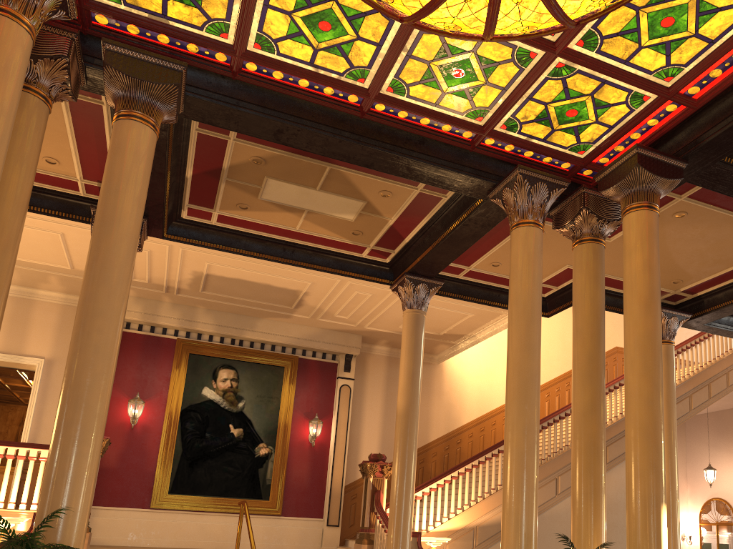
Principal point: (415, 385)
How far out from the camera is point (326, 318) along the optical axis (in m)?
13.0

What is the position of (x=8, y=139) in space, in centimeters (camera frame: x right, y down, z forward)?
(-277, -166, 420)

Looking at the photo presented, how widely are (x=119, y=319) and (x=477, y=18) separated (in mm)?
3547

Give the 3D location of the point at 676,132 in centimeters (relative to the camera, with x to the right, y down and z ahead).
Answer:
(259, -255, 628)

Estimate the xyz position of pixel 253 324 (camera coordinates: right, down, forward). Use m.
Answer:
(-3.43, -1.29, 13.12)

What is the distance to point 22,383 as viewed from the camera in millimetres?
13647

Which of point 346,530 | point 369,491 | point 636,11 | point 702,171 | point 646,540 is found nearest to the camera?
point 636,11

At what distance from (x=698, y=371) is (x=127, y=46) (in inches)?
480

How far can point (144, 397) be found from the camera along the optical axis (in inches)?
488

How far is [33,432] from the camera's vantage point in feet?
38.6

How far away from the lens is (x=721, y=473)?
54.9 feet

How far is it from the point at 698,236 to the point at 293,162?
216 inches

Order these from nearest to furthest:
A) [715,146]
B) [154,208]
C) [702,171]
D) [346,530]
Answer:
[715,146]
[702,171]
[154,208]
[346,530]

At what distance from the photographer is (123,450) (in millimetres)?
12075

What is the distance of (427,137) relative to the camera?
6.55 metres

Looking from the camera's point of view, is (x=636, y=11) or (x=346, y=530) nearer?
(x=636, y=11)

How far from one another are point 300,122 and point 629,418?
430 cm

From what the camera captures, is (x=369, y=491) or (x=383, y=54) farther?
(x=369, y=491)

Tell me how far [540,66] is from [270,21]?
2.36 m

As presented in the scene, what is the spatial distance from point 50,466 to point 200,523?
822cm

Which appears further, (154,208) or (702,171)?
(154,208)

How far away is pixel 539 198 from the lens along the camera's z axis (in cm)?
669

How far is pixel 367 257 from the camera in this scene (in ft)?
31.6
